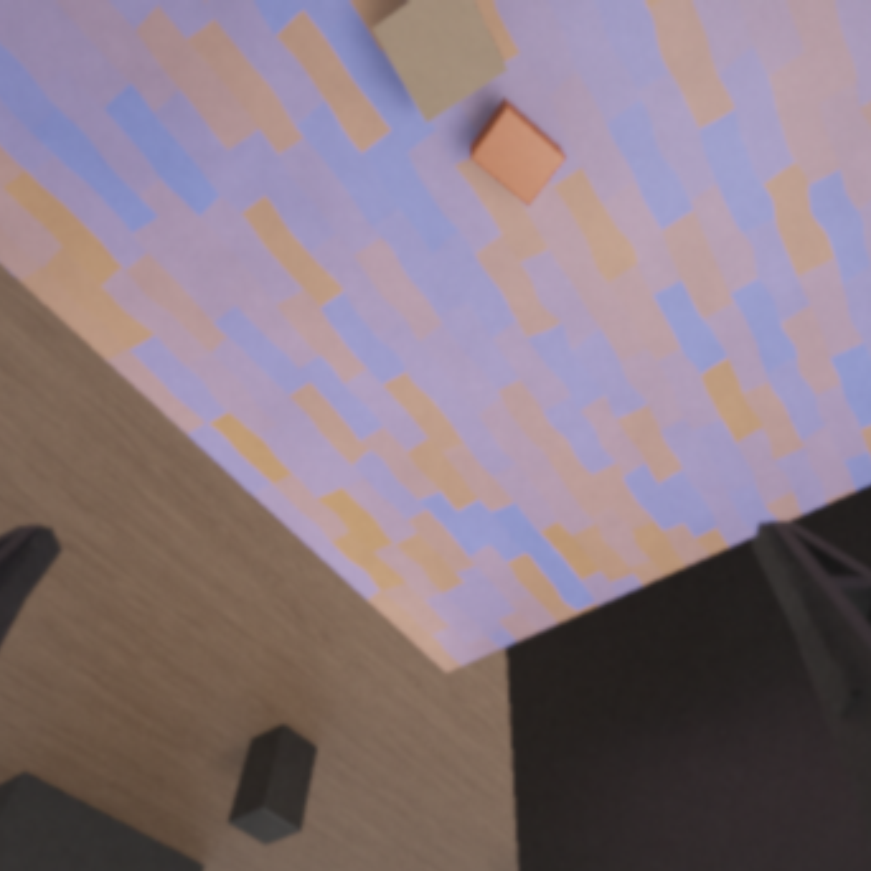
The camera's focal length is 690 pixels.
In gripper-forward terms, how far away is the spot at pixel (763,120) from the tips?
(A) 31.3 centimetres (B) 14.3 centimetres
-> (A)
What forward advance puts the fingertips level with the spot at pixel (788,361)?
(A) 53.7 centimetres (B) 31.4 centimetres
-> (B)
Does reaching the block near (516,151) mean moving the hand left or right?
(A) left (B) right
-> (B)
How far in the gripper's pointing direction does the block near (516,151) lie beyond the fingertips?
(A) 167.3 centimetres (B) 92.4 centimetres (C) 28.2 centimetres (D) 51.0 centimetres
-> (C)
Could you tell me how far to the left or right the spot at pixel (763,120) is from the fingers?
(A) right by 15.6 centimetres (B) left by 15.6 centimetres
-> (A)
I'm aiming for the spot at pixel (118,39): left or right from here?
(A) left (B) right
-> (A)
